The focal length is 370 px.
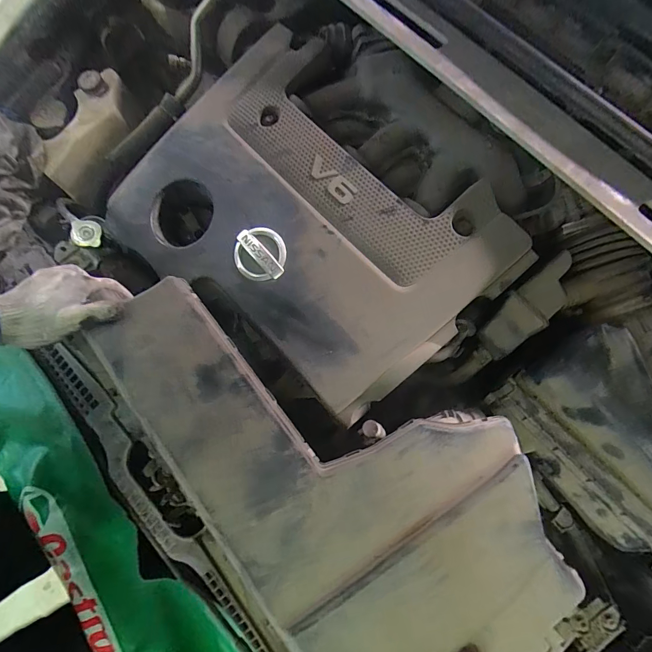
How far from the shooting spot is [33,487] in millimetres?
658

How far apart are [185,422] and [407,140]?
46.8cm

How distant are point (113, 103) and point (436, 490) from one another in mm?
764

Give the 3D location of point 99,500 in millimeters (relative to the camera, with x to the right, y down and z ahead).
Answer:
(-394, 304, 652)

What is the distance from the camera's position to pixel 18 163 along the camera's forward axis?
23.98 inches

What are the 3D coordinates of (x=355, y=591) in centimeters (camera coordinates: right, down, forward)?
(2.9, 26.0, 36.5)

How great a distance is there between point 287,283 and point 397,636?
390 millimetres

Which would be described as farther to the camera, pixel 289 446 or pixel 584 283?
pixel 584 283

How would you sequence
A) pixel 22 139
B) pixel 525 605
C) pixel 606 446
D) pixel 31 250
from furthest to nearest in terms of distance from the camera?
pixel 22 139, pixel 31 250, pixel 606 446, pixel 525 605

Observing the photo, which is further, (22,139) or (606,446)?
(22,139)

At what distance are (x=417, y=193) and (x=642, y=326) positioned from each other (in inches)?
12.86

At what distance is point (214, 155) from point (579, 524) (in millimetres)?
776

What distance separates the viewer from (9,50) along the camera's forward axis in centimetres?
64.1

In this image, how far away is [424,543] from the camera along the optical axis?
363 millimetres

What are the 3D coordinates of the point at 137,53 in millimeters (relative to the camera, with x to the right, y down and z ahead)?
(-364, -528, 717)

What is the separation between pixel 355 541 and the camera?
0.378 m

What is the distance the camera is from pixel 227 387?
1.348 ft

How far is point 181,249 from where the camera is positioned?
51.3 cm

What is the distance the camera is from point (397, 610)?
0.359 metres

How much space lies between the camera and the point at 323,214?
0.477 metres

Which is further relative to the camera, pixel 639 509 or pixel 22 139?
pixel 22 139

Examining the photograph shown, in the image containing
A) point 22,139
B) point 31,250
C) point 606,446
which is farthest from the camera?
point 22,139

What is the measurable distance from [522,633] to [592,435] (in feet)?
0.728
